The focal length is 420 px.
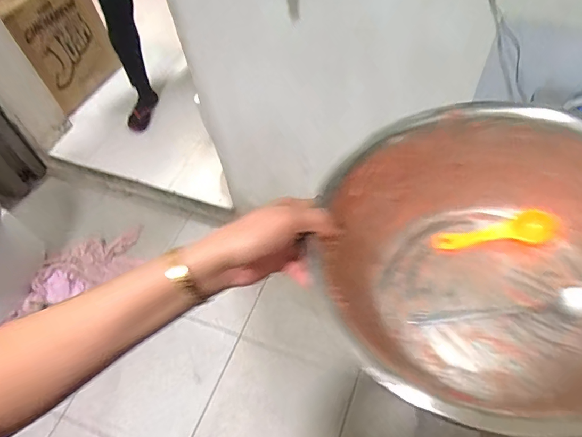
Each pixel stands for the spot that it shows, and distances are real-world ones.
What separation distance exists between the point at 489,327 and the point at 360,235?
0.494 feet

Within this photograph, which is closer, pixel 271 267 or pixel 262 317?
pixel 271 267

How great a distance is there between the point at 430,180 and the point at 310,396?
39.69 inches

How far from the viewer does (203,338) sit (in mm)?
1368

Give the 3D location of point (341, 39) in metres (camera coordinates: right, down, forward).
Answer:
(0.118, -0.412, 0.964)

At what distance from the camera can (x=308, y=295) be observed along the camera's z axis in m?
1.403

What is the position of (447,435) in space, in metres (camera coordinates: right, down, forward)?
(0.417, 0.580, 1.098)

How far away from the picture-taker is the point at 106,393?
1.290 metres

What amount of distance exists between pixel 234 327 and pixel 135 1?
109.4 cm

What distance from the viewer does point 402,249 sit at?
0.454m

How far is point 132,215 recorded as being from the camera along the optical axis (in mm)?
1808

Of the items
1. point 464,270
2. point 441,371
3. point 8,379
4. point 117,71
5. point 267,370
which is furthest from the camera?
point 117,71

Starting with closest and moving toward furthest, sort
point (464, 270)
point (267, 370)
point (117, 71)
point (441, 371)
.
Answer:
point (441, 371) < point (464, 270) < point (267, 370) < point (117, 71)

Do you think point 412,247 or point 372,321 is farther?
point 412,247

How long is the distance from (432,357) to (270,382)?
3.351ft

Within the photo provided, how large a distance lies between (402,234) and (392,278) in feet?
0.169

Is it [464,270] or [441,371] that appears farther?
[464,270]

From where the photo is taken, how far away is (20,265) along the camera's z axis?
1.535 m

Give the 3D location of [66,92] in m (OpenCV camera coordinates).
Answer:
(-0.974, -0.545, 1.890)

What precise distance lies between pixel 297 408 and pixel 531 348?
101.6 centimetres

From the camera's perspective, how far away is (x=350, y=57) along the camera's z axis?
1022 mm

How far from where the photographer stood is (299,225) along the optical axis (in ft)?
1.104

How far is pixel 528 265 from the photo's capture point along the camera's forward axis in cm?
41.5
